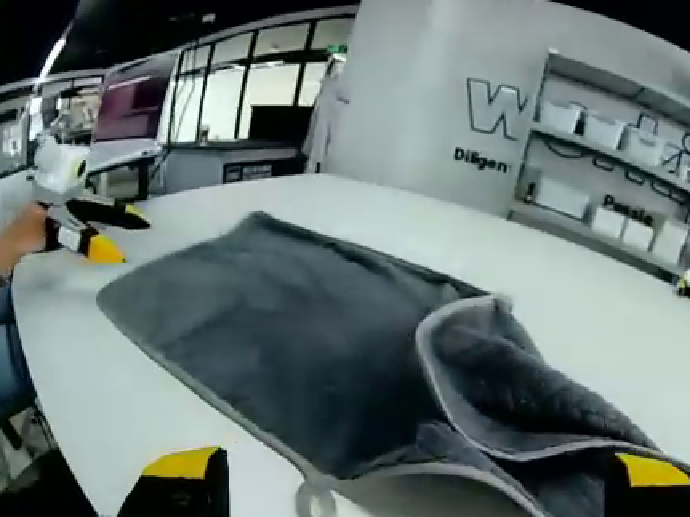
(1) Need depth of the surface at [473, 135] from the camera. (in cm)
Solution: ~251.0 cm
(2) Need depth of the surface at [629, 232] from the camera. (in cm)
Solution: ~173.3 cm
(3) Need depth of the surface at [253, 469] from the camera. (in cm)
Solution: ~17.4 cm
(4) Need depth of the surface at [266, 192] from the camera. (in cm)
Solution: ~91.4 cm
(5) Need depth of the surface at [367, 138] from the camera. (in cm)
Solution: ~275.7 cm
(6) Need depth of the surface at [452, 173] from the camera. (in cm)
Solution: ~267.3 cm
